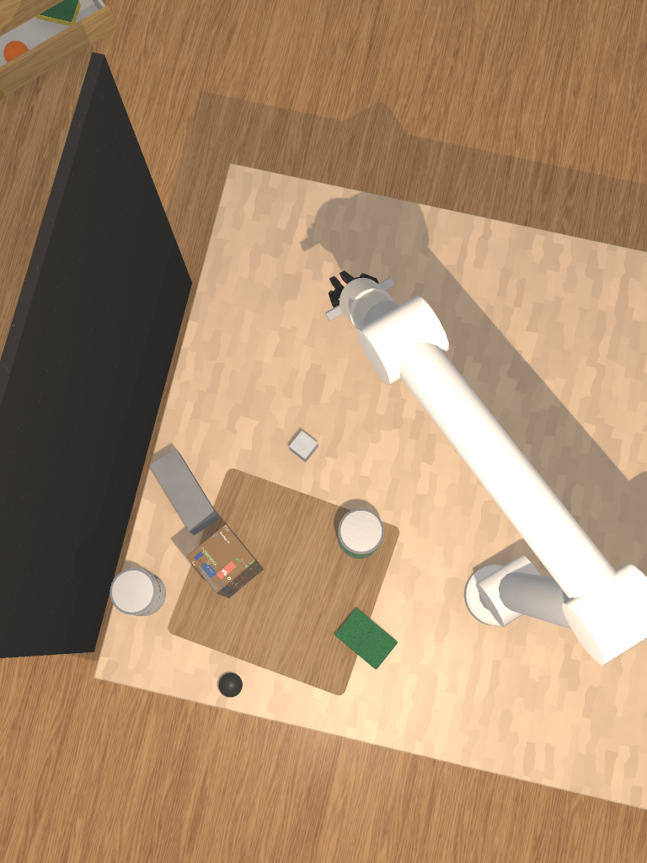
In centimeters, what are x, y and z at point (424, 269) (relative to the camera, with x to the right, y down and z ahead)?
(18.1, -29.2, 187.7)

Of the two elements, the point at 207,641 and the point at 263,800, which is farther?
the point at 263,800

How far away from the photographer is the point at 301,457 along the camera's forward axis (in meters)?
1.790

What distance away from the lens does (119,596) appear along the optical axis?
1.659 meters

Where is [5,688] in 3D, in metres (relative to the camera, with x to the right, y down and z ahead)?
(-0.770, 0.621, 2.527)

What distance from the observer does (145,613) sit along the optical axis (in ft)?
5.530

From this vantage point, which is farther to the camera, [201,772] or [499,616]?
[201,772]

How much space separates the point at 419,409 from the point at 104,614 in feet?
3.695

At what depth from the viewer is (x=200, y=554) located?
5.161 ft

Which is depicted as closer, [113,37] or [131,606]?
[131,606]

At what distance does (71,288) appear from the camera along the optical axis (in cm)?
175.0

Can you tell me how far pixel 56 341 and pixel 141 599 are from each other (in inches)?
17.73

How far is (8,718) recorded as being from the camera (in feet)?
8.246

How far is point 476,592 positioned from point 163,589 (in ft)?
1.707

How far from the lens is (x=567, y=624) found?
121.6 cm

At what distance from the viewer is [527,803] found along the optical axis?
2.470m

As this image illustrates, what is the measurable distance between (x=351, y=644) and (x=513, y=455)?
67.2cm
